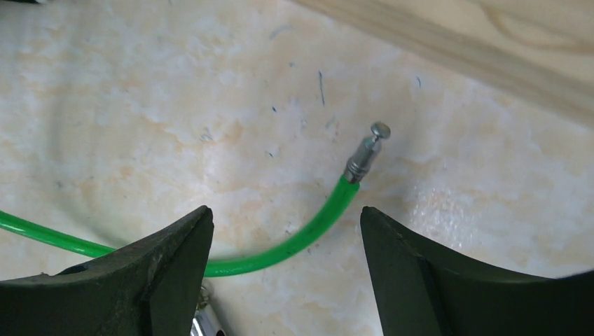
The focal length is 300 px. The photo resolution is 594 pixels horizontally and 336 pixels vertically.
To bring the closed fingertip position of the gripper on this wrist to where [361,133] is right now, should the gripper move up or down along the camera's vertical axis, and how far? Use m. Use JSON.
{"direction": "up", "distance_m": 0.046}

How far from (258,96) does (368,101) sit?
3.29 inches

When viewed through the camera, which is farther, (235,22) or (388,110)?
(235,22)

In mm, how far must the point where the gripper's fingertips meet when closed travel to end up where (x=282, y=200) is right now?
82

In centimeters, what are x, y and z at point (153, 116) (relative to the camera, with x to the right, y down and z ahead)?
(-12.5, -4.6, 26.1)

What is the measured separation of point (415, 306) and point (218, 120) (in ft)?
0.660

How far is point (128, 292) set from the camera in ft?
0.232

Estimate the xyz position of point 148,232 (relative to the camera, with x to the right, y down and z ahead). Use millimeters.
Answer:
(-131, 55, 266)

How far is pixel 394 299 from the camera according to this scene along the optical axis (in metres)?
0.102

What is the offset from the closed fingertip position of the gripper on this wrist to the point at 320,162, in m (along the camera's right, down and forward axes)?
(0.021, -0.026, 0.073)

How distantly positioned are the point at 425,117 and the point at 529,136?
62mm

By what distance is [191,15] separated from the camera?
247 mm

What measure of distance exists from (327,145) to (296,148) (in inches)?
0.92

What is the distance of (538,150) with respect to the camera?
0.185m

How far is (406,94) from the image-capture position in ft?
0.670

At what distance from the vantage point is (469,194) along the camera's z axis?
0.196 m

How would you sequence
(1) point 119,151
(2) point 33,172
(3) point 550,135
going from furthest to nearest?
(2) point 33,172, (1) point 119,151, (3) point 550,135

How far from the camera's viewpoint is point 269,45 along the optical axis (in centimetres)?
23.0

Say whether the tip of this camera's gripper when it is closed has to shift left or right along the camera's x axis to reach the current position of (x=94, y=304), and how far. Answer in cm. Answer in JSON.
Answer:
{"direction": "left", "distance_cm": 3.6}

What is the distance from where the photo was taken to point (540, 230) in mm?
186

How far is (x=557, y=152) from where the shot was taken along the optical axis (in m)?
0.182

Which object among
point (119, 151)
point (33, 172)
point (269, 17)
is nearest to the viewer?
point (269, 17)

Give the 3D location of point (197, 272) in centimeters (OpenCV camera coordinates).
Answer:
(-4.1, 4.2, 12.4)

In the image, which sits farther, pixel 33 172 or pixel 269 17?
pixel 33 172

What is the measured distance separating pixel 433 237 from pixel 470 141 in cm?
6.8

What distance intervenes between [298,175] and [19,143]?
0.297 meters

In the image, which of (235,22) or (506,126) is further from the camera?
(235,22)
